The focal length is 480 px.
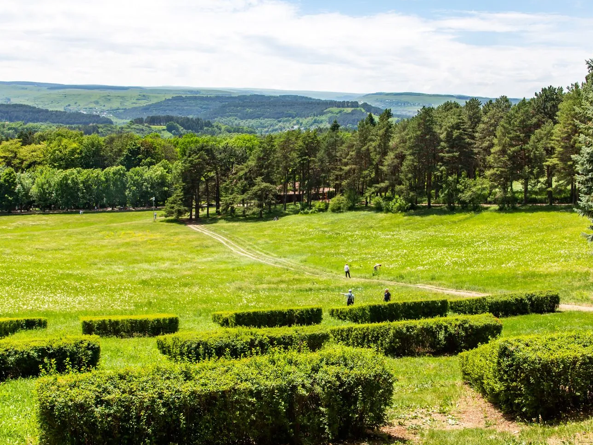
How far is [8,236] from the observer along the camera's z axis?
7705 centimetres

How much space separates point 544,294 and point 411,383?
14.1m

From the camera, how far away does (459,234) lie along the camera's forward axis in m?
61.0

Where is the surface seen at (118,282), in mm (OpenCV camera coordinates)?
(-14733, 5021, 41593)

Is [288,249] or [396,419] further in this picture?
[288,249]

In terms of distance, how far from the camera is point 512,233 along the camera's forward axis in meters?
56.3

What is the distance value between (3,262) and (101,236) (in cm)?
3050

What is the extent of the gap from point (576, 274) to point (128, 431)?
1419 inches

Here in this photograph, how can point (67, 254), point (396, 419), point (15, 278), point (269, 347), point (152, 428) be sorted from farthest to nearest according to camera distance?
point (67, 254)
point (15, 278)
point (269, 347)
point (396, 419)
point (152, 428)

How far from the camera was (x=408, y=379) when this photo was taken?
1652cm

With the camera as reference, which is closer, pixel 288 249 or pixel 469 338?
pixel 469 338

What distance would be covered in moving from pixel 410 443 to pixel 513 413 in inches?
157

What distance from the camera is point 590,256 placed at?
134 ft

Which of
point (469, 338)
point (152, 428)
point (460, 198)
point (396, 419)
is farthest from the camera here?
point (460, 198)

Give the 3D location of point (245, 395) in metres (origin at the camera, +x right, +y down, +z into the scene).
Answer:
(-1.08, 3.75, 10.69)

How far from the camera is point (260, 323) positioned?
2511cm

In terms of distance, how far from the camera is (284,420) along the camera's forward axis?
1083cm

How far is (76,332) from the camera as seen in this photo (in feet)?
82.8

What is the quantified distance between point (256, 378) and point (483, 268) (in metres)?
36.2

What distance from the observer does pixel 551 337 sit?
42.9 ft

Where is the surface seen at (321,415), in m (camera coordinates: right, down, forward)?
(0.58, 4.37, 10.99)

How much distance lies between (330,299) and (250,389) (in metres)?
24.5

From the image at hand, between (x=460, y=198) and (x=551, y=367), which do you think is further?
(x=460, y=198)
